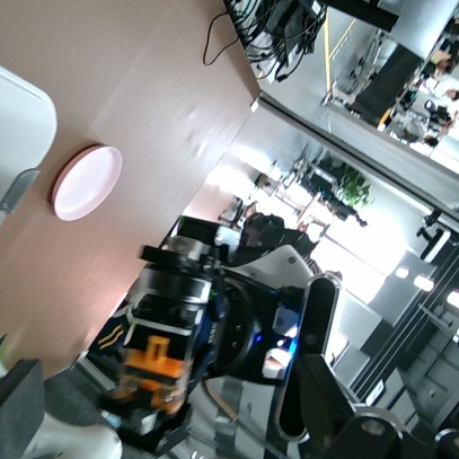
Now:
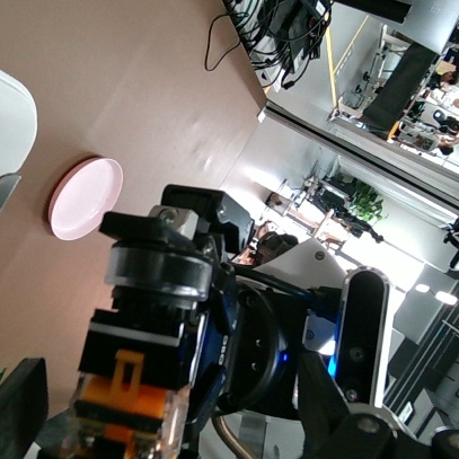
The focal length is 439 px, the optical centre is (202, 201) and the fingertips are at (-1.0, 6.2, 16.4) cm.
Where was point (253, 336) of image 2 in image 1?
[235, 323]
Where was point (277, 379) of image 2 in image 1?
[252, 354]
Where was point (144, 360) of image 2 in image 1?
[167, 343]
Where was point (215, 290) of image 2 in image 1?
[211, 294]
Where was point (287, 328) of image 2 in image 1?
[261, 316]
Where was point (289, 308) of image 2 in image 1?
[263, 301]
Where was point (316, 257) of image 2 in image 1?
[289, 261]
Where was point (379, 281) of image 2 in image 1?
[332, 287]
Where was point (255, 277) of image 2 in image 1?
[239, 279]
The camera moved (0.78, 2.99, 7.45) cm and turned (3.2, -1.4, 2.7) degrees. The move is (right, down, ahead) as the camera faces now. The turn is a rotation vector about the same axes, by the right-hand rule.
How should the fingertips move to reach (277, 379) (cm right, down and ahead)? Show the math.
In image 1: (252, 354)
Lens distortion: small
Corrected for the turn = (252, 354) rotated by (-3.2, 1.4, -2.7) degrees = (272, 380)
Disparity in x = 272 - 277 = -5 px, too small to triangulate
Estimated depth ≈ 23.5 cm
Right of the camera = (x - centre x) · depth / focal length = (277 - 202) · 23.5 / 439 = 4.0 cm
Down from the camera = (y - centre y) · depth / focal length = (379 - 201) · 23.5 / 439 = 9.5 cm
From the fingertips = (right, down, depth) - fingertips = (4.0, 9.5, 23.5) - (-1.0, 6.2, 16.4) = (5.0, 3.3, 7.1) cm
Between the fingers? no
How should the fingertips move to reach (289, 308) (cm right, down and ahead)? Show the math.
In image 1: (263, 301)
Lens distortion: small
Corrected for the turn = (263, 301) rotated by (-3.2, 1.4, -2.7) degrees = (280, 324)
Disparity in y = 324 - 308 = 16 px
Pixels from centre = 324 - 201 = 123 px
Depth = (focal length · move down - pixels from centre · move ahead) / disparity = (439 · 2.99 - 123 · 7.45) / 16 = (1312.61 - 916.35) / 16 = 396.26 / 16 = 24.8 cm
Right of the camera = (x - centre x) · depth / focal length = (289 - 202) · 24.8 / 439 = 4.9 cm
Down from the camera = (y - centre y) · depth / focal length = (308 - 201) · 24.8 / 439 = 6.0 cm
From the fingertips = (right, down, depth) - fingertips = (4.9, 6.0, 24.8) - (-1.0, 6.2, 16.4) = (5.9, -0.2, 8.4) cm
Between the fingers? no
